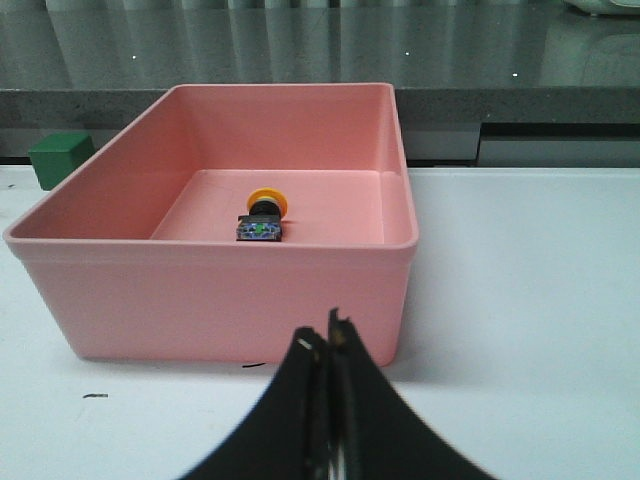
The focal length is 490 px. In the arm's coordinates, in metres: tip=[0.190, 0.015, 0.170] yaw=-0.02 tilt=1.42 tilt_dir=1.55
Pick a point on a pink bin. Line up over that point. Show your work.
Pink bin: pixel (221, 289)
Where the gripper would land: below the image
Offset right in the image ≈ -0.065 m
Offset up in the image ≈ 0.148 m
Image right, in the arm's axes = (cos(yaw), sin(yaw)) = (cos(-0.02), sin(-0.02)) = (1.000, -0.020)
Image up, in the arm's axes = (-sin(yaw), cos(yaw)) = (0.020, 1.000)
Move = offset right · image right + offset up · image up = -0.065 · (1.000, -0.020) + 0.148 · (0.020, 1.000) = (-0.062, 0.149) m
Goal = tip + move = (0.190, 0.015) + (-0.062, 0.149) = (0.128, 0.164) m
Length of the move = √((-0.062)² + 0.149²) = 0.161 m
Lined up before the move (within 0.02 m)? 0.161 ≥ 0.02, so no
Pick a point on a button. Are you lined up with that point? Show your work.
Button: pixel (262, 217)
Where the gripper would land: below the image
Offset right in the image ≈ -0.058 m
Offset up in the image ≈ 0.292 m
Image right, in the arm's axes = (cos(yaw), sin(yaw)) = (cos(-0.02), sin(-0.02)) = (1.000, -0.020)
Image up, in the arm's axes = (-sin(yaw), cos(yaw)) = (0.020, 1.000)
Move = offset right · image right + offset up · image up = -0.058 · (1.000, -0.020) + 0.292 · (0.020, 1.000) = (-0.052, 0.293) m
Goal = tip + move = (0.190, 0.015) + (-0.052, 0.293) = (0.138, 0.308) m
Length of the move = √((-0.052)² + 0.293²) = 0.298 m
Lined up (within 0.02 m)? 0.298 ≥ 0.02, so no
